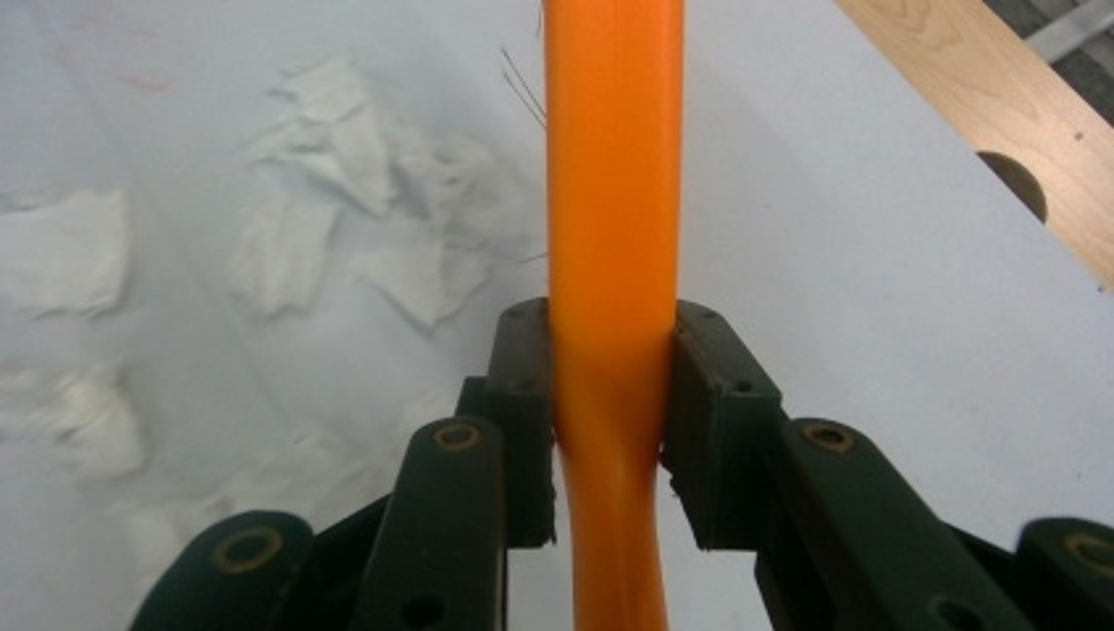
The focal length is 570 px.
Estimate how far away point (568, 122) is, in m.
0.09
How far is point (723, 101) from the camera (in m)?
0.25
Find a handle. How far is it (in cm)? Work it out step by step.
Position in the image: (613, 198)
Edges: (550, 315), (673, 315)
Size in the image = 673 - 550 = 123 px
Physical size ~ 2.0 cm
Distance = focal length * physical size / size in the image = 570 * 2.0 / 123 = 9.3 cm
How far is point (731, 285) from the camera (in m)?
0.22
